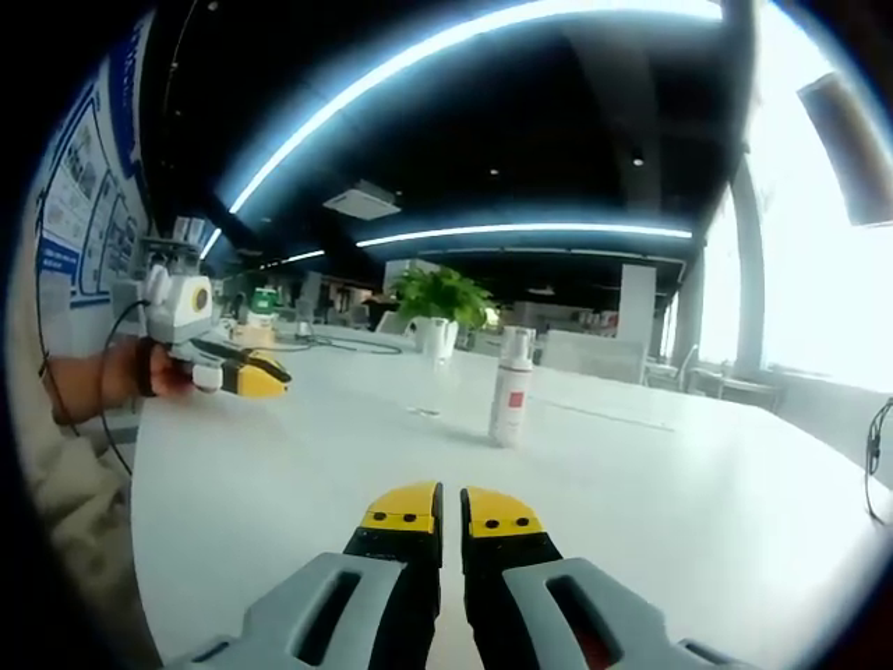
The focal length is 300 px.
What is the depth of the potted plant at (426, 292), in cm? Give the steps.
Physical size: about 24.9 cm
Edge pixels: (406, 272), (458, 324)
Apparent size = sqrt((458 - 406)^2 + (324 - 272)^2) = 74 px
Depth = focal length * physical size / apparent size = 300 * 24.9 / 74 = 100.9 cm
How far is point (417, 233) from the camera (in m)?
4.424
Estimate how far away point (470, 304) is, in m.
0.967
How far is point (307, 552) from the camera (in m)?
0.102
